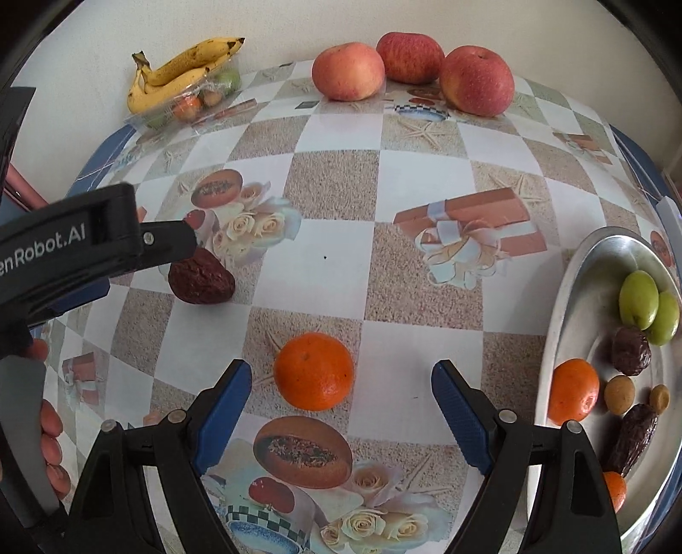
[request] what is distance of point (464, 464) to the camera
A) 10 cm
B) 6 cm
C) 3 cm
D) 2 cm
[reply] A) 10 cm
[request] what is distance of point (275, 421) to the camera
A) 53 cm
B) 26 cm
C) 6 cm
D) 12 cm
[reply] D) 12 cm
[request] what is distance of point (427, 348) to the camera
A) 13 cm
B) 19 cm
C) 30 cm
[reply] A) 13 cm
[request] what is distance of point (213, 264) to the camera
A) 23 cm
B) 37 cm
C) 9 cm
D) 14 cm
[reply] D) 14 cm
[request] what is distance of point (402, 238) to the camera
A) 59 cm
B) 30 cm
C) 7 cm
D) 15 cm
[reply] D) 15 cm
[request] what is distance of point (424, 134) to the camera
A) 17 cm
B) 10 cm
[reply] A) 17 cm
